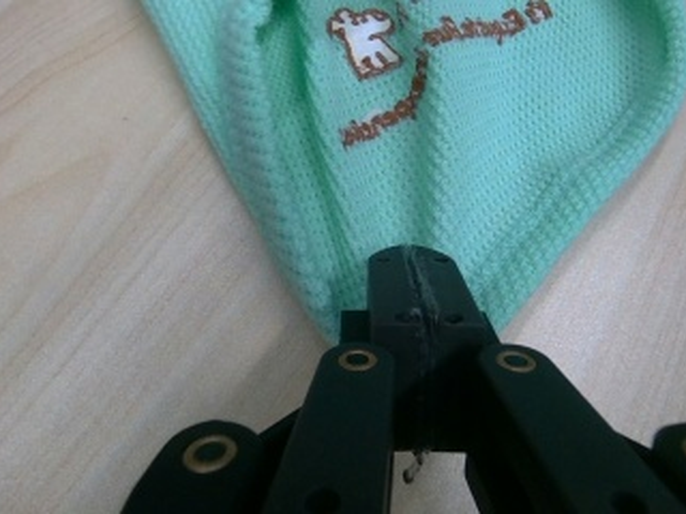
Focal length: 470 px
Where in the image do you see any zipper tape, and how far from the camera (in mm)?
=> I can't find the zipper tape in this picture.
Give me the depth of pixel x=228, y=414. [mm]
=> Pixel x=228, y=414 sits about 105 mm away.
